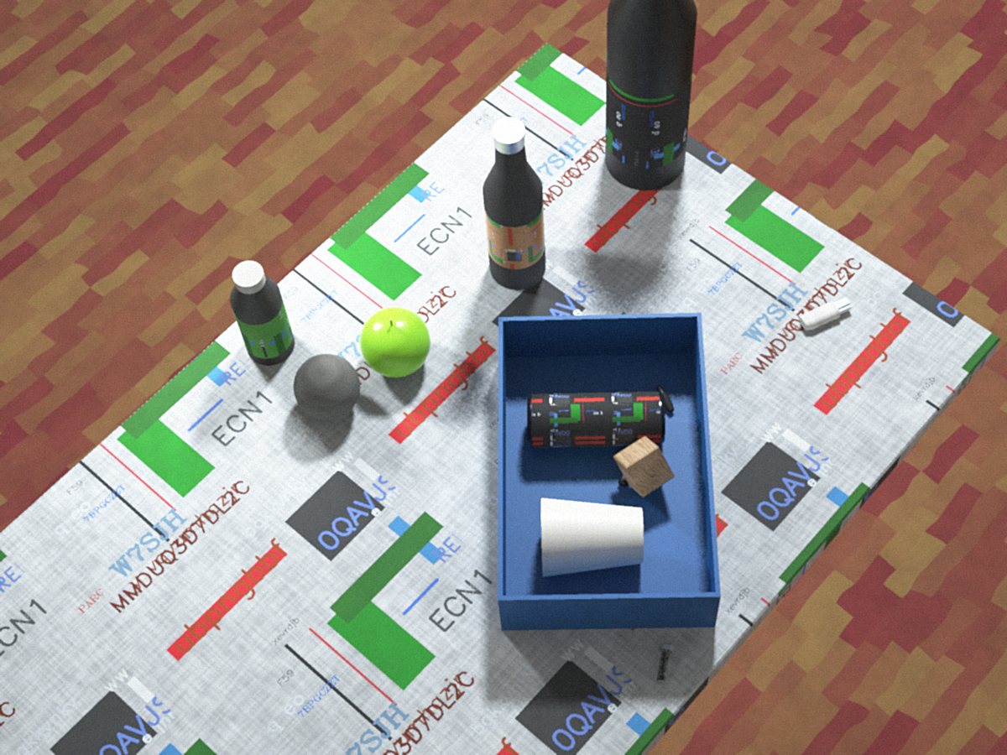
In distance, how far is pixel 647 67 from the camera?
163.4 centimetres

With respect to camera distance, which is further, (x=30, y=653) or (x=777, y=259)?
(x=777, y=259)

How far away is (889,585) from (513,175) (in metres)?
1.244

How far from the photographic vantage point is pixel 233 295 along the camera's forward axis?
1.640 meters

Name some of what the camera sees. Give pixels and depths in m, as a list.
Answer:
- cube (644, 466): 1.583 m
- ball (326, 387): 1.634 m

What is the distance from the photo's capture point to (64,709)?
1.546m

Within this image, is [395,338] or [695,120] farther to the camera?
[695,120]

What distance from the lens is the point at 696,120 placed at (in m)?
3.037

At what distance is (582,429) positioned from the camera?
1.614m

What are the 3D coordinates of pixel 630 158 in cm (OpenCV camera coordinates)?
(13.5, -23.2, 176.8)

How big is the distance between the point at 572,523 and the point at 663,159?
44.4cm

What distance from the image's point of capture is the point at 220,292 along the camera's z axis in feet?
9.502

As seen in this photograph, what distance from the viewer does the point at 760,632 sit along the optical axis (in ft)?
8.342

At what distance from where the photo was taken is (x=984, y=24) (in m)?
3.118

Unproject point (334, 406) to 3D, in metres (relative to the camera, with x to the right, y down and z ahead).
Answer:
(-0.167, 0.029, 1.642)

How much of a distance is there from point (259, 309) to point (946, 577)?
136.9 centimetres

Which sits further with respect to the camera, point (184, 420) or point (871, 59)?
point (871, 59)

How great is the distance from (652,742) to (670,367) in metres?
0.389
